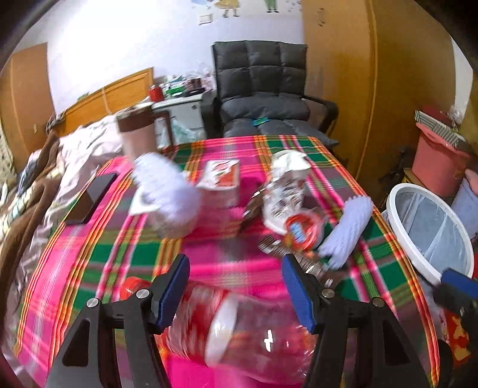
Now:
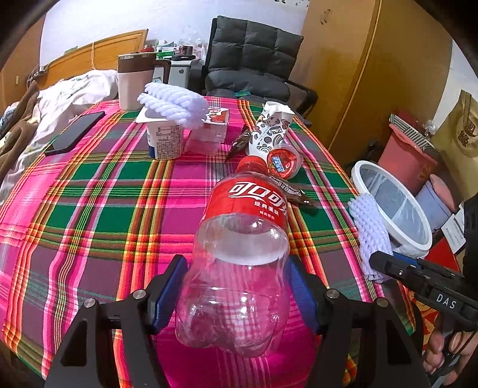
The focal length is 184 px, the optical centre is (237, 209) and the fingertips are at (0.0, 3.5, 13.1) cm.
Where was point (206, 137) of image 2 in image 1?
[216, 204]
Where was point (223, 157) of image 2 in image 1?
[236, 227]
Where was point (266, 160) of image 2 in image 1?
[282, 230]
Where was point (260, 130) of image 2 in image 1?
[273, 193]
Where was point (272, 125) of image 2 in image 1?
[285, 186]
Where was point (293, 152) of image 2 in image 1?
[313, 217]
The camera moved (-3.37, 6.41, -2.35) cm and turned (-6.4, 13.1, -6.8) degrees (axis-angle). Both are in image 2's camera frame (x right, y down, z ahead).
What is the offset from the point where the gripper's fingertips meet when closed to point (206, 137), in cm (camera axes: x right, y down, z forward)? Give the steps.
In image 1: (216, 204)
Lens distortion: too large to triangulate
Depth ≈ 24.8 cm
Right of the camera ≈ -4.4 cm
Down from the camera ≈ -10.3 cm
From the fingertips = (right, down, depth) - fingertips = (-4.4, -10.3, 24.8) - (0.0, 3.5, 13.1) = (-4.4, -13.8, 11.7) cm
Between the fingers? no
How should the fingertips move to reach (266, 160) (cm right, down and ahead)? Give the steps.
In image 1: (282, 230)
Lens distortion: small
Without the rotation = (282, 230) rotated by (6.4, -13.1, 6.8) degrees = (237, 212)
Parallax in y = 212 - 160 = 52 px
Pixels from centre = 212 - 209 = 3 px
Depth = (focal length * move down - pixels from centre * move ahead) / parallax = (184 * 6.41 - 3 * (-2.35)) / 52 = (1179.44 - (-7.05)) / 52 = 1186.49 / 52 = 22.8 cm
Right of the camera ≈ 3.7 cm
Down from the camera ≈ -6.3 cm
From the fingertips = (right, down, depth) - fingertips = (3.7, -6.3, 22.8) - (0.0, 3.5, 13.1) = (3.7, -9.8, 9.7) cm
Between the fingers? no
